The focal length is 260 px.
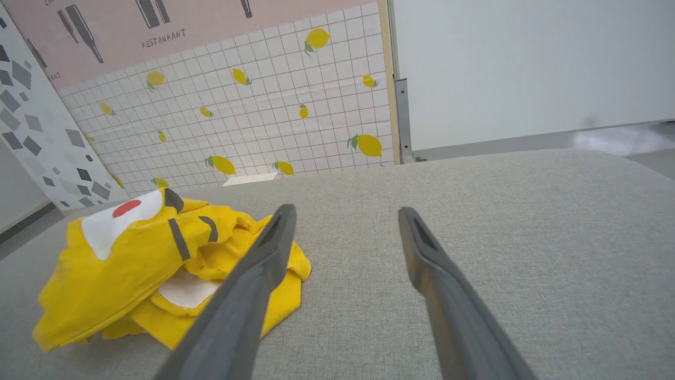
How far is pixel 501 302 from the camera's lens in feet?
0.637

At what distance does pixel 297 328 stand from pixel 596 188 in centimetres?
35.3

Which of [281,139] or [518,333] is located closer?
[518,333]

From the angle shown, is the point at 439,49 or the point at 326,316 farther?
the point at 439,49

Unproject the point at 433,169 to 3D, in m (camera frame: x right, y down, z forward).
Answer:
(0.139, -0.028, 0.384)

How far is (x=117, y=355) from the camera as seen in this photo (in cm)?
21.4

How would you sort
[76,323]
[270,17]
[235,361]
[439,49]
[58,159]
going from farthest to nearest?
[58,159] → [439,49] → [270,17] → [76,323] → [235,361]

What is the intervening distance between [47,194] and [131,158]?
680 millimetres

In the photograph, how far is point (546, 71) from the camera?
0.887 m

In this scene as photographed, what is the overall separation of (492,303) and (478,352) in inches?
6.65

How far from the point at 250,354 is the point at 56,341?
235 mm

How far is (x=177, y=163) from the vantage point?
3.482 ft

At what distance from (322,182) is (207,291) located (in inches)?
8.98

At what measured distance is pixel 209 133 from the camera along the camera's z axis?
97.0 cm

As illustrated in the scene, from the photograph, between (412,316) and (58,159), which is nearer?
(412,316)

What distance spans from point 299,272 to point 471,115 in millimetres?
1000

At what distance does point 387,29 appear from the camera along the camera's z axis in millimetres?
725

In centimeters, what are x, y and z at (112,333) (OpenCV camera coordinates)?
(-20.0, 12.7, 22.0)

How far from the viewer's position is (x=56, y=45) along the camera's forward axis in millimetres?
850

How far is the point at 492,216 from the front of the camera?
0.891 feet

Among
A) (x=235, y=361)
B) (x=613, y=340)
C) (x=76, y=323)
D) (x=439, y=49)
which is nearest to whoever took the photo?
(x=235, y=361)

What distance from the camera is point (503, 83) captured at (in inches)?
36.42

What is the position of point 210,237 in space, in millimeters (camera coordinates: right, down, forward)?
(-113, 43, 229)
